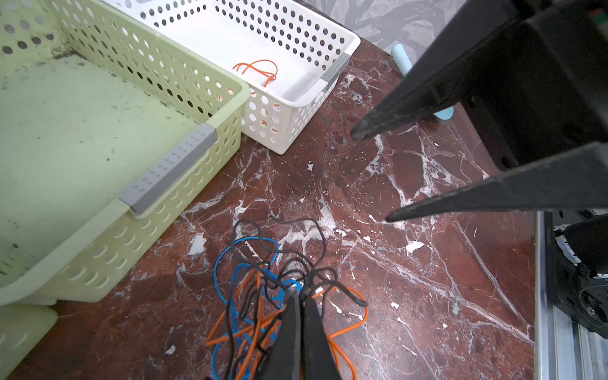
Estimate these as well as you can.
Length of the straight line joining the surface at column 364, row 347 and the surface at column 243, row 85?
25.6 cm
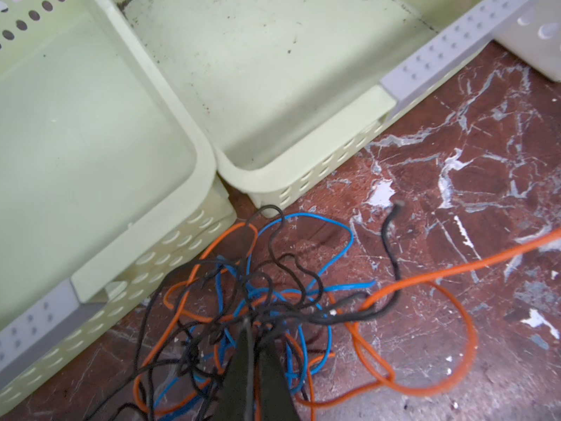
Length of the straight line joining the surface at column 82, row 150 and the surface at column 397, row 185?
24.6 cm
